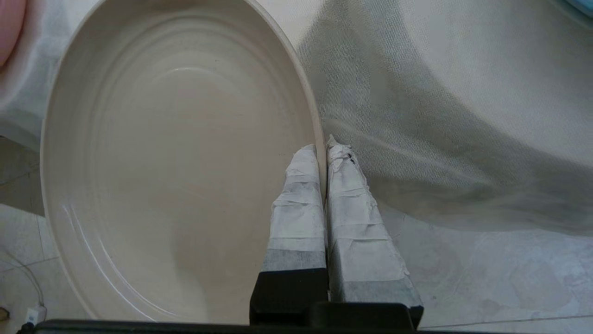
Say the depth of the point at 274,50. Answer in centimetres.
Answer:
It's about 15.0 cm away.
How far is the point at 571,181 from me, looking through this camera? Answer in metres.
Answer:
Around 0.146 m.
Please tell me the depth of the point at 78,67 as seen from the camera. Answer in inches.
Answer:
The point at 78,67 sits about 7.1 in away.
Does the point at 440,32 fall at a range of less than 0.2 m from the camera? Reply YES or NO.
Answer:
YES
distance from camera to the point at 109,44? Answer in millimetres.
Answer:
It's about 178 mm away.
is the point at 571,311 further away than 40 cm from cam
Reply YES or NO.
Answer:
YES
